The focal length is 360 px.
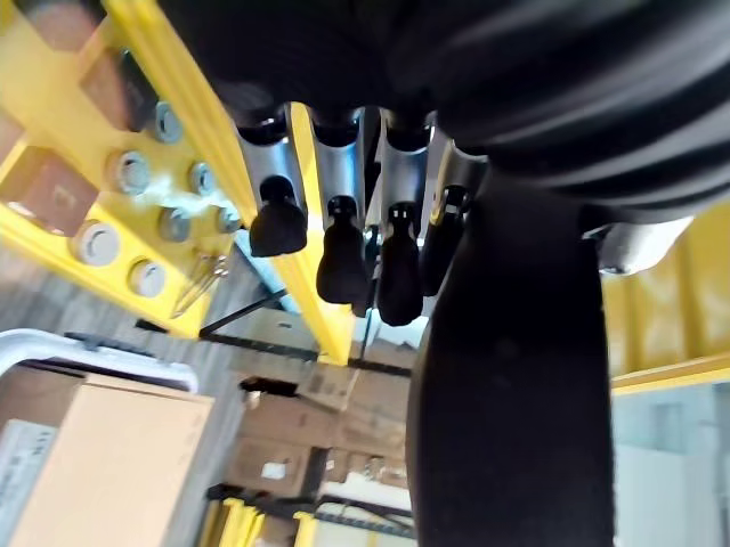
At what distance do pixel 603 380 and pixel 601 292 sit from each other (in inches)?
0.79

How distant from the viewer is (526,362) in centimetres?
7.1

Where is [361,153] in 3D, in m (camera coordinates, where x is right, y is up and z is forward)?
(-0.004, 0.045, 0.115)

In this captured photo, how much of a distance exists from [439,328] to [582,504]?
0.134 ft

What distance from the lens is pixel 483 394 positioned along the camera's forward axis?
72 millimetres

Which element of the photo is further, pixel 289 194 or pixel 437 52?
pixel 289 194

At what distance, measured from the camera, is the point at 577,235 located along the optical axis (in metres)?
0.08

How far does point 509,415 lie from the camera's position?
7.0cm

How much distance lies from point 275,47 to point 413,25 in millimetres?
28

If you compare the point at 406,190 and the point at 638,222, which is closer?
the point at 638,222

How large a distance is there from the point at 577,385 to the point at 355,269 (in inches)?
2.90

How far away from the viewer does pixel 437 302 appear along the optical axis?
8.5 cm

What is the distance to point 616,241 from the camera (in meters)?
0.08

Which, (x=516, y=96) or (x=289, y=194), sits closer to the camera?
(x=516, y=96)

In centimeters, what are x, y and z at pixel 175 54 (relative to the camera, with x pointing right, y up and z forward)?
(-11.0, 13.4, 19.9)

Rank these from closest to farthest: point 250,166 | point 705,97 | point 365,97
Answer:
point 705,97 < point 365,97 < point 250,166

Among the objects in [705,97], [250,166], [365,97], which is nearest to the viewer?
[705,97]

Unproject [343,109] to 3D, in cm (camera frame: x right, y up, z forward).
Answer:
(-0.6, 4.0, 7.8)

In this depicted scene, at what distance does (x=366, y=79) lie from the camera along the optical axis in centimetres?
6.2

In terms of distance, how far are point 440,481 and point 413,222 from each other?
82 millimetres

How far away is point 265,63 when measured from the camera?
6.8 centimetres

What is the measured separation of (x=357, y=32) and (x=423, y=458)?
7.7 cm

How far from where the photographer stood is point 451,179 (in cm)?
9.8
